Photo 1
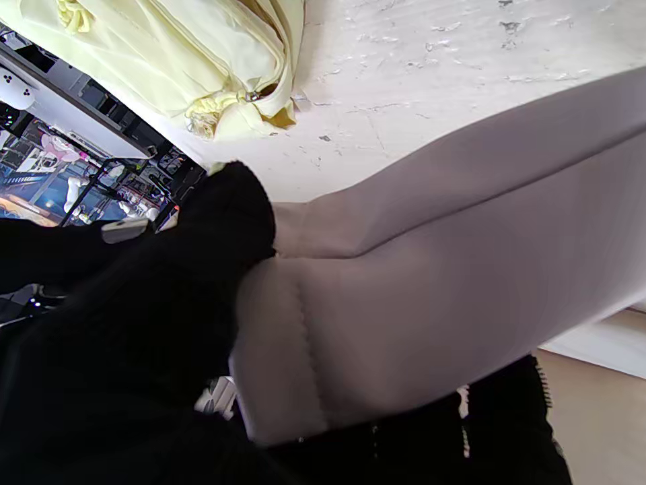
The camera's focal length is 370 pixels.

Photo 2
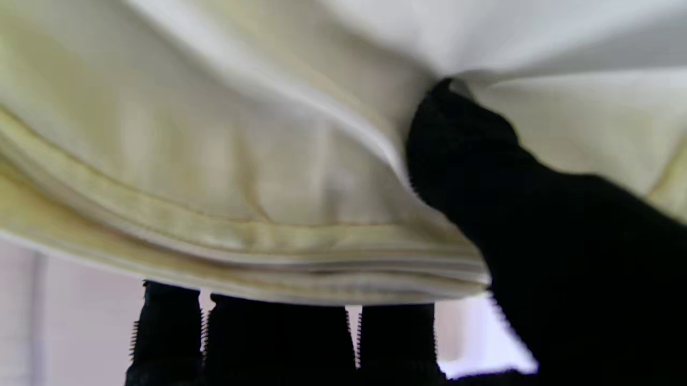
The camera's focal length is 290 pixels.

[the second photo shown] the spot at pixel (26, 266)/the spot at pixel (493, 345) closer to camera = spot at pixel (26, 266)
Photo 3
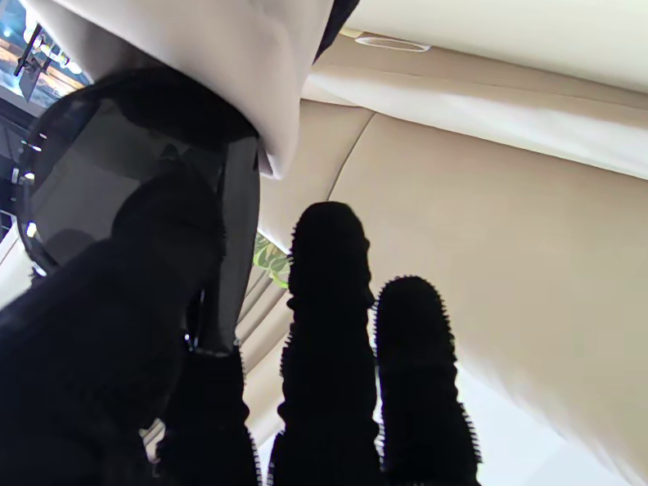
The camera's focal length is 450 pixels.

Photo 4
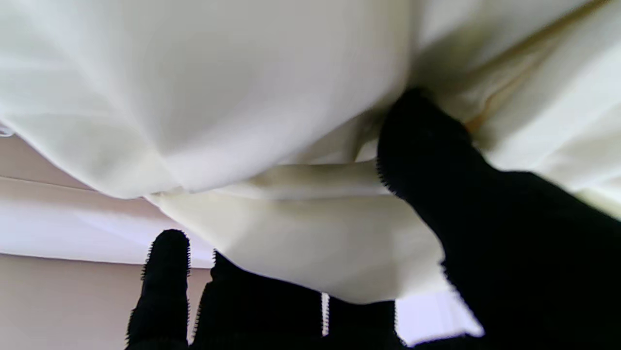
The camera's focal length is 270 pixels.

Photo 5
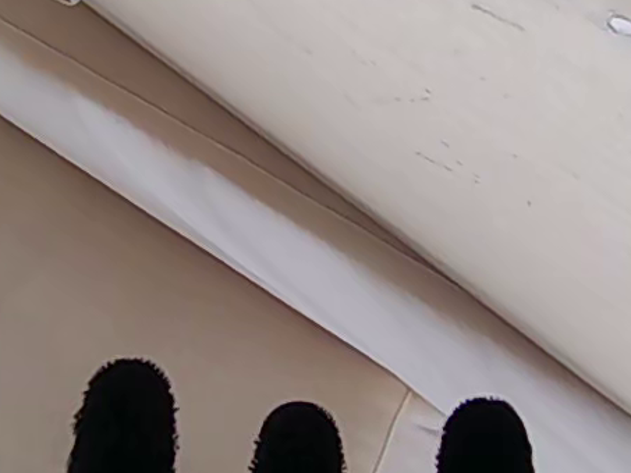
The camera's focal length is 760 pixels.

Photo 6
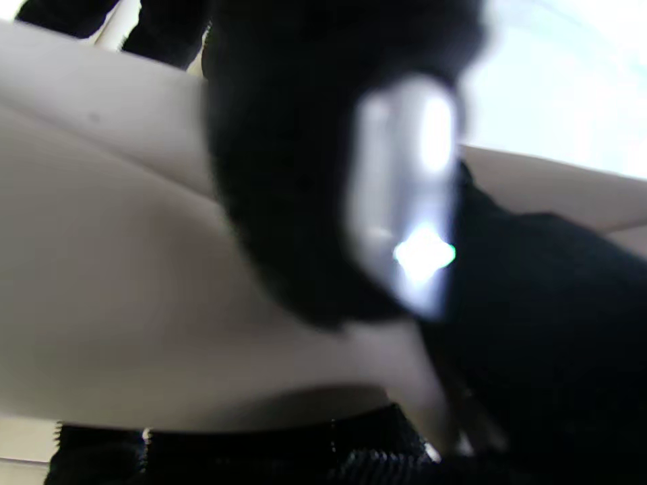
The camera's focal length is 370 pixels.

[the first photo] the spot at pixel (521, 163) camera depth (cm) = 9.4
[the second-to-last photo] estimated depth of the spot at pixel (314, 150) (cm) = 48.5
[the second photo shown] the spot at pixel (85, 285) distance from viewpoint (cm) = 26.1
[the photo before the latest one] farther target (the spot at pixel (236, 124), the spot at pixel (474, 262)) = spot at pixel (236, 124)
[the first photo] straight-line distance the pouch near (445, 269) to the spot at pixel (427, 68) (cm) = 20.9
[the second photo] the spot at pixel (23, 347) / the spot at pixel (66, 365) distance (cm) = 3.6
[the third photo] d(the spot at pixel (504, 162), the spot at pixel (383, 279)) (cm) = 16.5
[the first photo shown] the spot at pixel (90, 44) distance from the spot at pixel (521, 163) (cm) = 43.1
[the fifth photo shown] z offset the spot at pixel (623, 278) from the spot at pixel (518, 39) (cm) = 7.8
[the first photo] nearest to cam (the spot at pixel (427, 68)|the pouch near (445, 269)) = pouch near (445, 269)
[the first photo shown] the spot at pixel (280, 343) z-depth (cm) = 8.6
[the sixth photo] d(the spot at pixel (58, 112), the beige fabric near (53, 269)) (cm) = 3.0
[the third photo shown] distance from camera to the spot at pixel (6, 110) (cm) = 390.9
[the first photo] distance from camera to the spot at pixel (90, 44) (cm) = 37.5
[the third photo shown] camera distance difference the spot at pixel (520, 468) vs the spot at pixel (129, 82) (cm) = 25.8
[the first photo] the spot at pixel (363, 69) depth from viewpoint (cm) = 29.5
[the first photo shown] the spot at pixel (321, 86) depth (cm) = 35.2
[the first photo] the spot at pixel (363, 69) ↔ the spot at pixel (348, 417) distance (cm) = 27.7
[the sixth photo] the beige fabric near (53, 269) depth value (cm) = 6.3
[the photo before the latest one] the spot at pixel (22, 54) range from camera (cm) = 54.7
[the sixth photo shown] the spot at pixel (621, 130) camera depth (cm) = 54.6
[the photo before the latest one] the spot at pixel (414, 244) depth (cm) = 48.5
